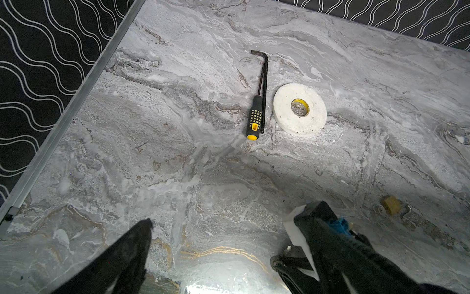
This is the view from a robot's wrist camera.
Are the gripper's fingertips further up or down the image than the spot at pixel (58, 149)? down
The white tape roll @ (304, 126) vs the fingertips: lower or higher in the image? higher
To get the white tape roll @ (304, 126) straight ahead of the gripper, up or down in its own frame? down
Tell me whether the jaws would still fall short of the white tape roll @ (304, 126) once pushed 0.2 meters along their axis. yes
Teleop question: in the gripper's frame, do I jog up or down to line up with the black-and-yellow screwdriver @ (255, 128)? down
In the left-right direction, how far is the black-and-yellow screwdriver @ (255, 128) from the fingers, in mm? right 48 millimeters
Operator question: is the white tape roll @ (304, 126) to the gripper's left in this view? no
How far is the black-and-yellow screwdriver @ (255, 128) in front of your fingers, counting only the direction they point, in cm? 21.6 centimeters
